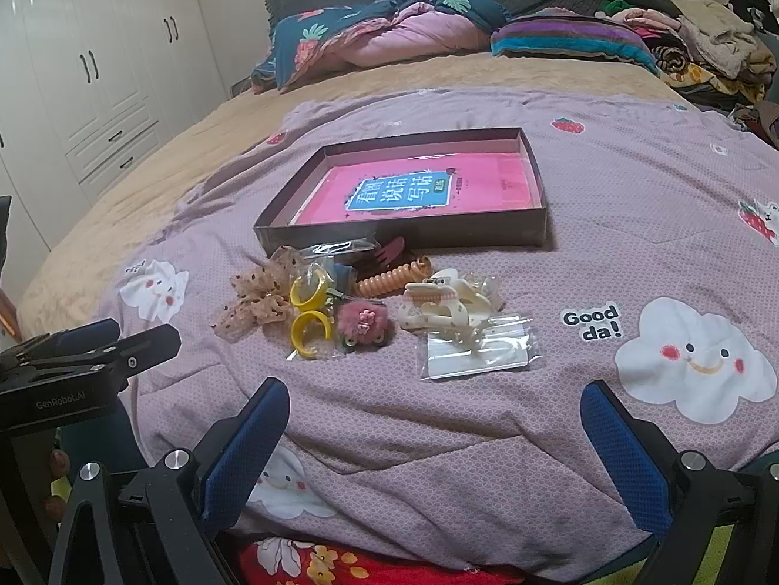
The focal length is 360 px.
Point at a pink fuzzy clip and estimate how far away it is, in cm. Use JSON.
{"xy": [361, 320], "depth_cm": 26.1}
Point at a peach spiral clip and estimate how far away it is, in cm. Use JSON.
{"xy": [393, 280], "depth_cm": 30.9}
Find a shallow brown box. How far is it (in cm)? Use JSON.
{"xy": [312, 187], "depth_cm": 47.7}
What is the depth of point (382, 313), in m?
0.27
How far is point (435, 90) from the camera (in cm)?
73.7
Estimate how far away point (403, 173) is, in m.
0.47
